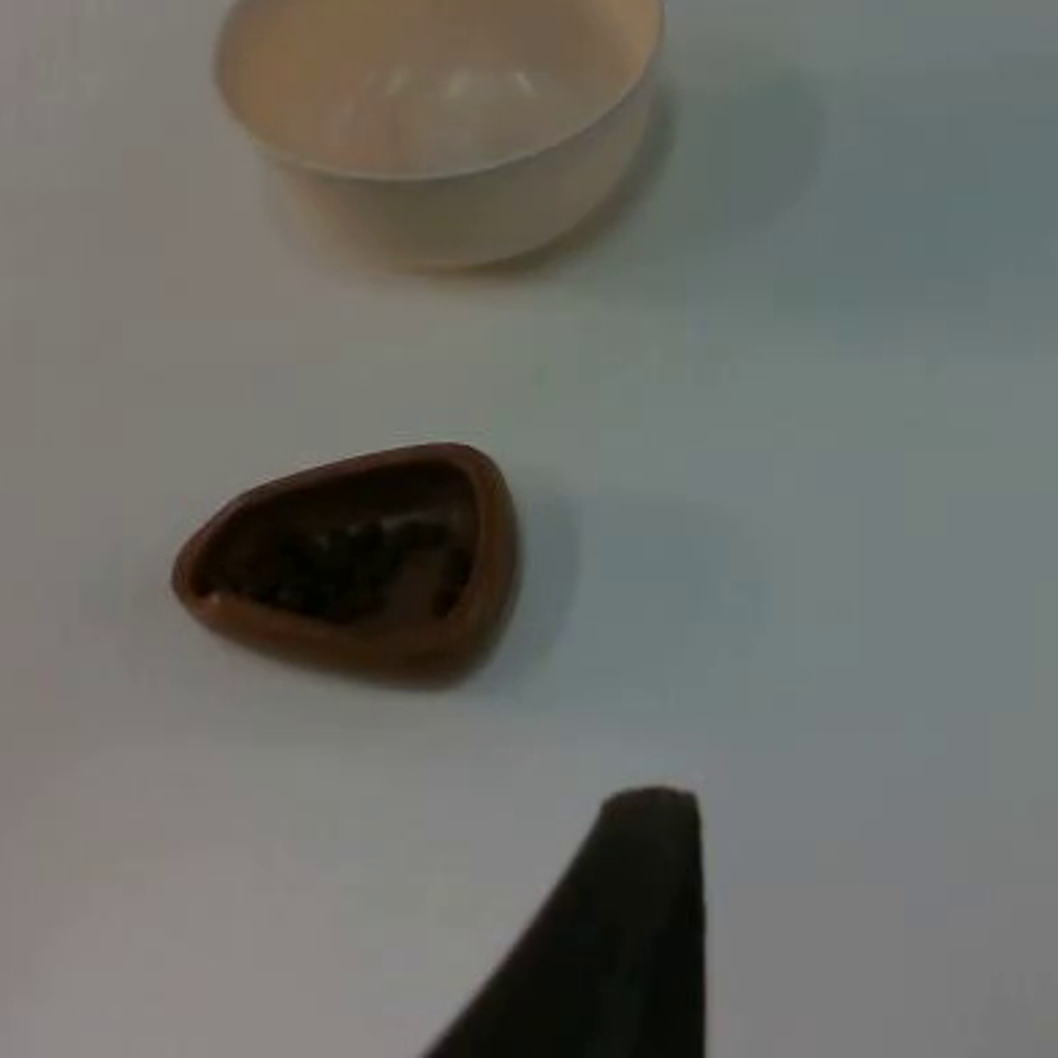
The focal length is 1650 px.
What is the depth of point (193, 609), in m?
0.457
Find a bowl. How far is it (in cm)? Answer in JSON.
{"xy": [438, 69], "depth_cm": 60.8}
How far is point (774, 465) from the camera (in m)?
0.502
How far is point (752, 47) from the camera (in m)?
0.635
